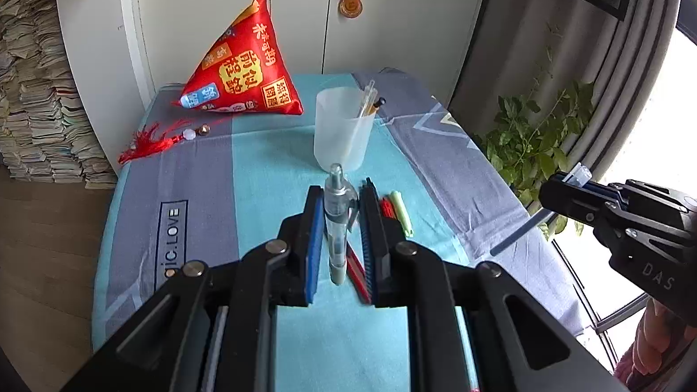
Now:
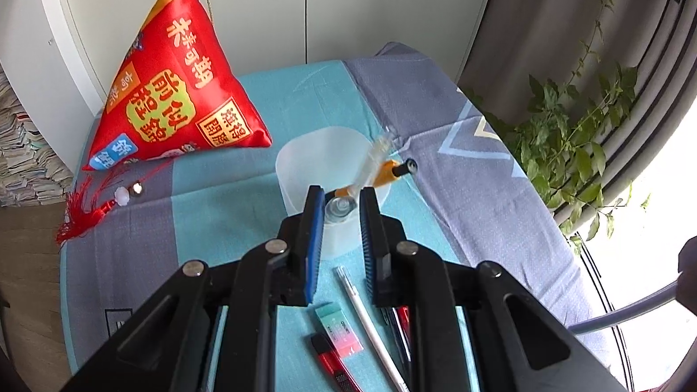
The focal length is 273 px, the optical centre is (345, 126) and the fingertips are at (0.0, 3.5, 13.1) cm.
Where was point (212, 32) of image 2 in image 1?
[274, 37]
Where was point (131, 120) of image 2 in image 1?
[221, 75]
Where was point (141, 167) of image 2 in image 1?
[208, 117]
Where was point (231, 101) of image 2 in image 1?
[283, 79]
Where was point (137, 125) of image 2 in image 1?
[224, 80]
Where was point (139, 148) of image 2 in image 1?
[219, 96]
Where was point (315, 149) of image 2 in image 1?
[336, 100]
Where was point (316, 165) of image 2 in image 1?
[336, 111]
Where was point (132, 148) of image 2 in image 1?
[215, 95]
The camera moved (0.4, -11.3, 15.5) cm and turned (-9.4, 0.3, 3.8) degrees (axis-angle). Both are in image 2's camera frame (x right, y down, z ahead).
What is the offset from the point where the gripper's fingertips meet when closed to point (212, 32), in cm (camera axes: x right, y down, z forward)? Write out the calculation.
Match in image 1: (274, 37)
Lens distortion: too large to triangulate
Estimated depth: about 23.7 cm
Right of the camera: about -13.3 cm
Down from the camera: about -9.4 cm
Offset = (right, down, depth) - fingertips = (-13.3, -9.4, 23.7) - (0.0, 3.5, 13.1) = (-13.3, -12.9, 10.6) cm
Between the fingers? no
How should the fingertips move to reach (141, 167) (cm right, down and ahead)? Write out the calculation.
Match in image 1: (208, 117)
Lens distortion: too large to triangulate
Estimated depth: about 25.2 cm
Right of the camera: about -24.0 cm
Down from the camera: about 4.9 cm
Offset = (right, down, depth) - fingertips = (-24.0, 4.9, 25.2) - (0.0, 3.5, 13.1) = (-24.0, 1.4, 12.1) cm
Between the fingers? no
